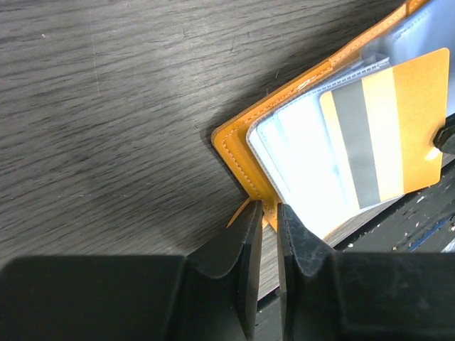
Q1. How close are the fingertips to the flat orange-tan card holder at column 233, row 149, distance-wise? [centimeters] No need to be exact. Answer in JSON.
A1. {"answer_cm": 4}

